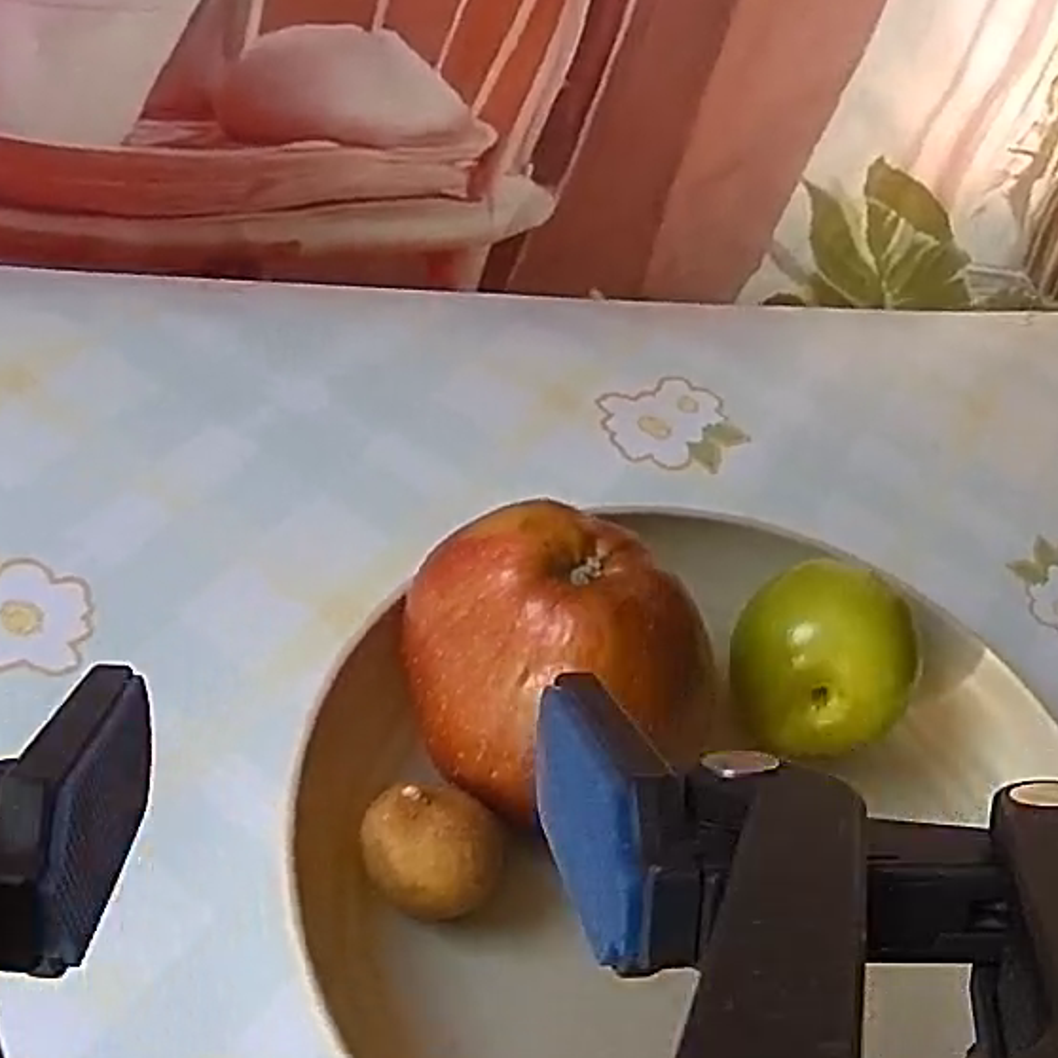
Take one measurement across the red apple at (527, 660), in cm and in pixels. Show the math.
Physical size ≈ 5.5 cm
Edge pixels: (414, 708), (688, 594)
Size in the image = √((688 − 414)² + (708 − 594)²) = 297 px
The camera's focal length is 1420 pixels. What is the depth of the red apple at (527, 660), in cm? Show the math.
Depth = focal length × physical size / size in the image = 1420 × 5.5 / 297 = 26.3 cm
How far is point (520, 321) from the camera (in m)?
0.405
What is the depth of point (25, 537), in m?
0.305
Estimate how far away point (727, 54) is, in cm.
47.7
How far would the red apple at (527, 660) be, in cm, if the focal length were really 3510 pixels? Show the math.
Depth = focal length × physical size / size in the image = 3510 × 5.5 / 297 = 65.0 cm
